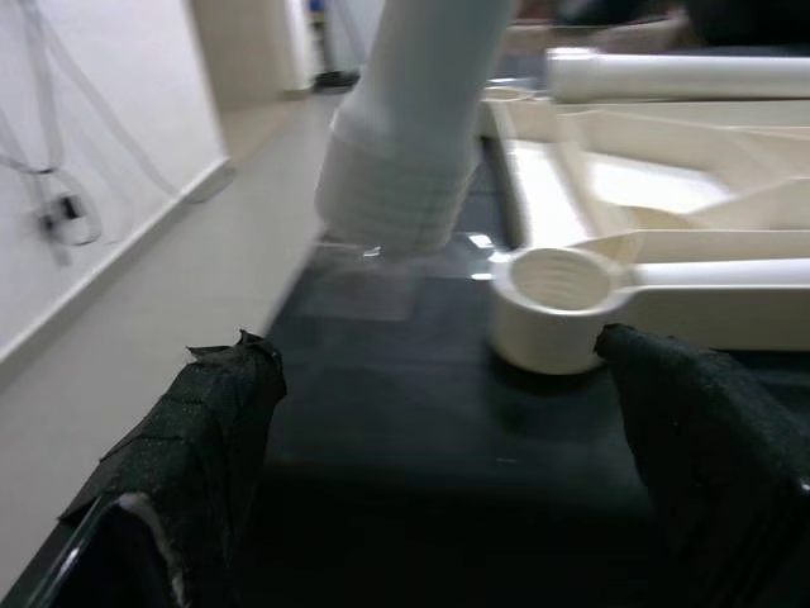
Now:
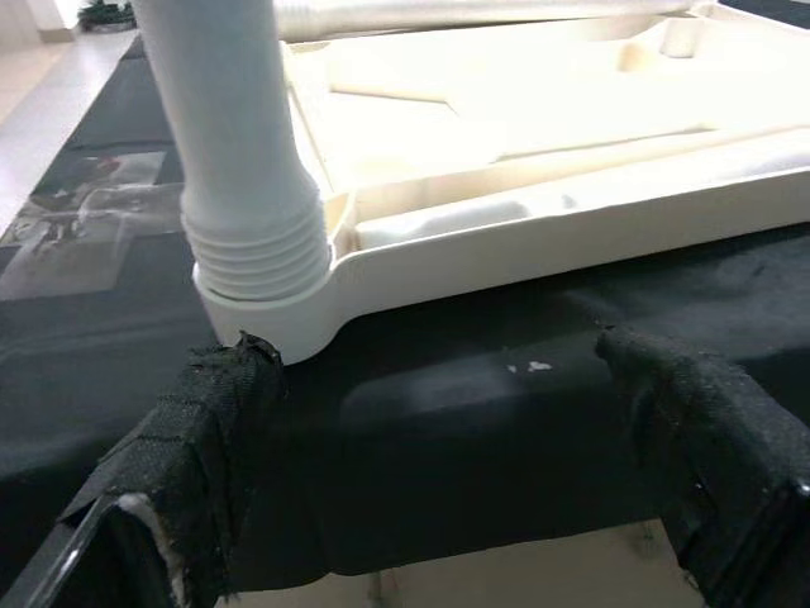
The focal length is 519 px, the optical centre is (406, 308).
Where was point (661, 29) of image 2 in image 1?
out of view
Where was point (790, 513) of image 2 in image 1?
on the gripper
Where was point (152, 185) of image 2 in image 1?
hidden
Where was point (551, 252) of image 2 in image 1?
out of view
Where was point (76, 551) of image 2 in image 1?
on the gripper
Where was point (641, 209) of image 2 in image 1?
out of view
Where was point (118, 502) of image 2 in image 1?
on the gripper
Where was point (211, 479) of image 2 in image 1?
on the gripper
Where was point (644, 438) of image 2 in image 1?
on the gripper
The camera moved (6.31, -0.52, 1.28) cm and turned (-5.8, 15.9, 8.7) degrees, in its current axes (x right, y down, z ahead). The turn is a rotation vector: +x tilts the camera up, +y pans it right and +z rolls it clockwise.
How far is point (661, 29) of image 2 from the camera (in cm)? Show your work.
Same point in image 1: out of view, so can't triangulate
Depth by eye ≈ 39.4 cm
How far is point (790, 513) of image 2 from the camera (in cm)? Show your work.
Same point in image 1: it moves with the camera, so can't triangulate
Depth by eye ≈ 6.3 cm
